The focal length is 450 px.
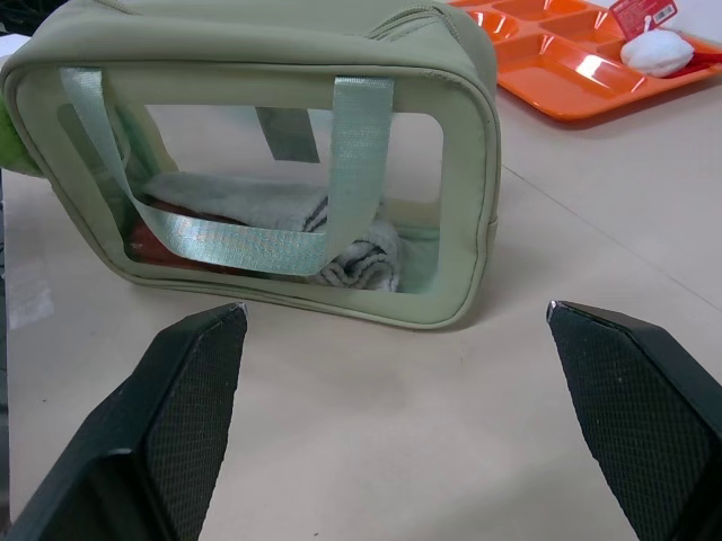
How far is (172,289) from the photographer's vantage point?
303 mm

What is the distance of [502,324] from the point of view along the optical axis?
0.259m

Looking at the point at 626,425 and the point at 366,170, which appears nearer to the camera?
the point at 626,425

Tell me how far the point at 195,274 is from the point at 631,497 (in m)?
0.268

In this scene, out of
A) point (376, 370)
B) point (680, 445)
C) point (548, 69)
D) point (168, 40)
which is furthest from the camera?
point (548, 69)

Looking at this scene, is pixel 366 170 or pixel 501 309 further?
pixel 501 309

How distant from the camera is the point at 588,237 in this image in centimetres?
30.5

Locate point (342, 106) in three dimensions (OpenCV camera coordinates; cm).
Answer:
(-0.5, -6.9, 18.6)

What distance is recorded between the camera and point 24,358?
274mm

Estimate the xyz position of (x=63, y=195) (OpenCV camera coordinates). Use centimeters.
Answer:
(-17.1, -4.4, 25.8)

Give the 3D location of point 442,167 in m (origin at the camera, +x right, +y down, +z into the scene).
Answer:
(0.040, -0.047, 0.204)

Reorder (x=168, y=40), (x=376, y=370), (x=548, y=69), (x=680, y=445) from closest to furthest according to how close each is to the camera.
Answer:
(x=680, y=445) → (x=168, y=40) → (x=376, y=370) → (x=548, y=69)

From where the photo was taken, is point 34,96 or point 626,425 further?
point 34,96

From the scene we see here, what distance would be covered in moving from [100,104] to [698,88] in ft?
1.744

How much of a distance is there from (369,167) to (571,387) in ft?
0.443

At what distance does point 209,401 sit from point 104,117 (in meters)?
0.194

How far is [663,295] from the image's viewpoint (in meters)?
0.268

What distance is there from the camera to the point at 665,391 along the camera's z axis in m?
0.066

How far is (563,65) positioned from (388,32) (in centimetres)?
39.3

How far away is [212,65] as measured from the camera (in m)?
0.187

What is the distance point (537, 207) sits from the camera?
330mm

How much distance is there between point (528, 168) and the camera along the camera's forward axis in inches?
14.41

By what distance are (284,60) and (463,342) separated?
0.172 m
